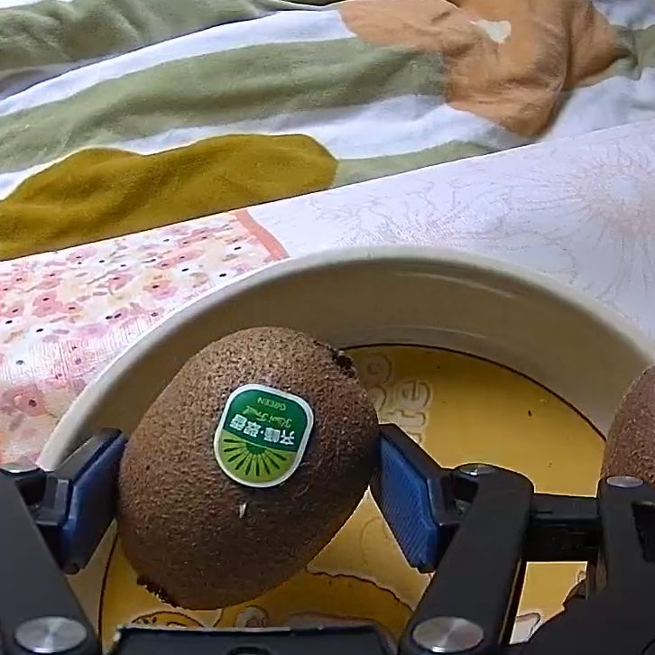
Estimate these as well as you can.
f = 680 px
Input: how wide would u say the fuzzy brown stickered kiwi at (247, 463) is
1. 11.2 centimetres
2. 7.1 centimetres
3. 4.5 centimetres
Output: 3. 4.5 centimetres
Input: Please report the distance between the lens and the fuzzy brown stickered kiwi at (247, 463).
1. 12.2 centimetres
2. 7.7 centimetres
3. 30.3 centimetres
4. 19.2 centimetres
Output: 1. 12.2 centimetres
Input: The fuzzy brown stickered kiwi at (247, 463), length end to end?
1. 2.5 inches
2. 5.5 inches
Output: 1. 2.5 inches
